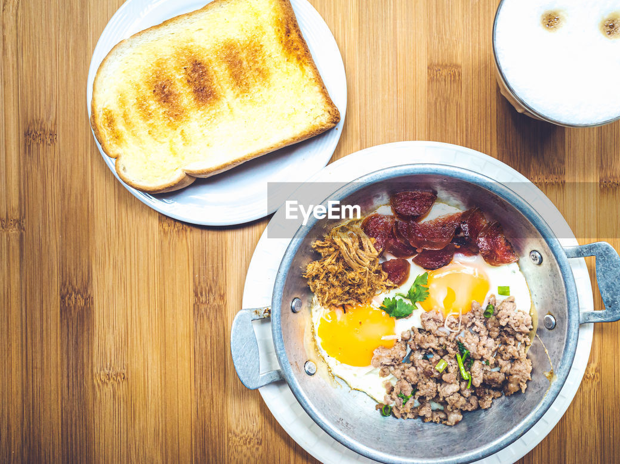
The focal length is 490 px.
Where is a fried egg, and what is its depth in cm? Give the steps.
Position in the image: (384, 330)
Opposite edges: (323, 357), (515, 262)
Size in the image = √((515 - 323)² + (357 - 262)²) = 214 px
Actual size ≈ 12.8 cm
Depth = focal length · actual size / size in the image = 490 · 12.8 / 214 = 29.3 cm
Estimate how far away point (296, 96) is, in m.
0.285
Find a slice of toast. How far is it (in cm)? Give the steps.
Position in the image: (209, 91)
Opposite edges: (99, 141), (305, 45)
Size in the image = √((305 - 99)² + (141 - 45)²) = 227 px
Actual size ≈ 13.2 cm
Depth = focal length · actual size / size in the image = 490 · 13.2 / 227 = 28.5 cm
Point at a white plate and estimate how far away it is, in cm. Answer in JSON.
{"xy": [259, 171], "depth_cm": 28.9}
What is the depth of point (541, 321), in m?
0.286
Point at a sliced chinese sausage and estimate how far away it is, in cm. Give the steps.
Position in the image: (433, 232)
Opposite edges: (409, 241), (460, 221)
Size in the image = √((460 - 409)² + (241 - 221)²) = 55 px
Actual size ≈ 3.2 cm
Depth = focal length · actual size / size in the image = 490 · 3.2 / 55 = 28.5 cm
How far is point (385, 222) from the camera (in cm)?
29.3
